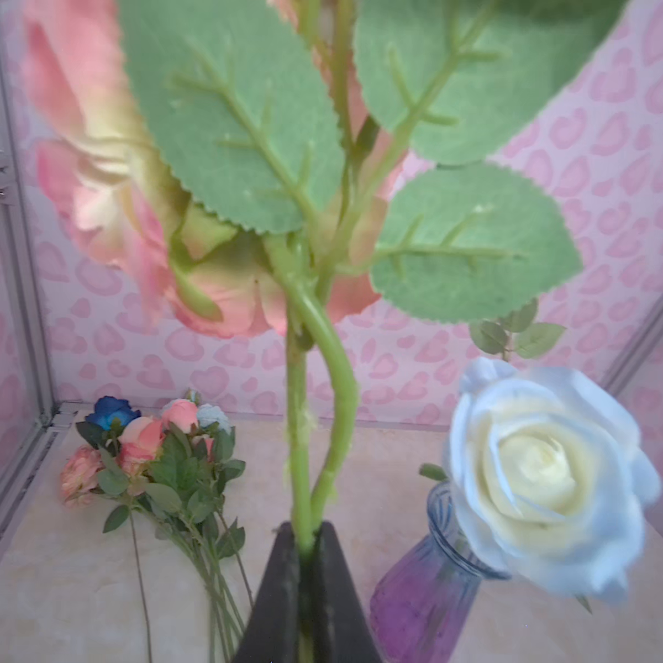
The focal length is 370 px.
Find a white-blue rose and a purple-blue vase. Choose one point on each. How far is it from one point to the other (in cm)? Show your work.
White-blue rose: at (555, 479), depth: about 14.5 cm
Purple-blue vase: at (422, 599), depth: about 41.4 cm
Offset in the image plane: about 22.9 cm
Depth offset = 41.4 - 14.5 = 26.9 cm
Total distance = sqrt(offset in the image plane^2 + depth offset^2) = sqrt(22.9^2 + 26.9^2) = 35.3 cm
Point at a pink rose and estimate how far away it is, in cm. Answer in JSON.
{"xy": [80, 471], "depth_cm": 51.0}
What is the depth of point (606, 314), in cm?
78.1
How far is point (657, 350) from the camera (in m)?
0.798
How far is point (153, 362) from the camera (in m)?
0.698
